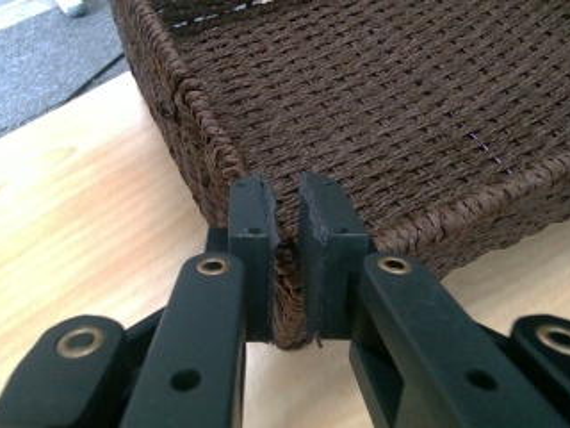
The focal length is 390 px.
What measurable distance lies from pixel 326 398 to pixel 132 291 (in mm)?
120

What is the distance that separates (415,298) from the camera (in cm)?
6.8

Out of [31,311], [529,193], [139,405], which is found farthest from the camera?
[31,311]

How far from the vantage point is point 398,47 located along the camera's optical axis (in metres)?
0.306

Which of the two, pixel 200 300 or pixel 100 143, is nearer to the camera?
pixel 200 300

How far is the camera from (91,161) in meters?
0.254

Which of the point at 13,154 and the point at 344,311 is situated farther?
the point at 13,154

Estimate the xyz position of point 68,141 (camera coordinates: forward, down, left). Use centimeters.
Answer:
(26.0, -5.1, 15.2)

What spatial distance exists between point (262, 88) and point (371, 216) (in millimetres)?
122

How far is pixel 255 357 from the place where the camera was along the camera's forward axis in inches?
8.01

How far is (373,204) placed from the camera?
0.774 feet

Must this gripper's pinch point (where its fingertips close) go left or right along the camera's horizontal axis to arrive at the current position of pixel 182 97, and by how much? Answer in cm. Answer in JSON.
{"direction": "left", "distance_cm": 4.6}

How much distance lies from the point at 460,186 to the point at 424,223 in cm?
12.3

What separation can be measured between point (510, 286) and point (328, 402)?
0.124 meters

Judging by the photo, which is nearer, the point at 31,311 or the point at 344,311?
the point at 344,311

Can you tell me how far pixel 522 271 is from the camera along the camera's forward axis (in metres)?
0.235

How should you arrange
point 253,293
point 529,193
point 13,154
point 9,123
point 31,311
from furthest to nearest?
point 9,123 > point 13,154 > point 31,311 > point 529,193 > point 253,293

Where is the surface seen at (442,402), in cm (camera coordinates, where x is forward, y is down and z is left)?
(5.0, 2.4, -2.0)

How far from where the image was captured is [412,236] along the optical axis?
0.137 meters

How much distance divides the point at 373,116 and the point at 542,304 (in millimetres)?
151

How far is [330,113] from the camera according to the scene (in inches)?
10.61

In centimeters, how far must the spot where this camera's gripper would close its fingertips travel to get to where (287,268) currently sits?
1.7

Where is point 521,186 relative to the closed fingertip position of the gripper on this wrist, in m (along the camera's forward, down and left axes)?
(0.040, -0.012, -0.087)

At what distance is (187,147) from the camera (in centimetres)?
19.0

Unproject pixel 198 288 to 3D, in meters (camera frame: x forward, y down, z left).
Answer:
(0.068, 0.013, 0.015)

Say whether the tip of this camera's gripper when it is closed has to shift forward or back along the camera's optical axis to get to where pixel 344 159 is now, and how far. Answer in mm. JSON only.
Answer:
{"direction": "forward", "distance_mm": 139}

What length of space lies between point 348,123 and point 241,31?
0.119m
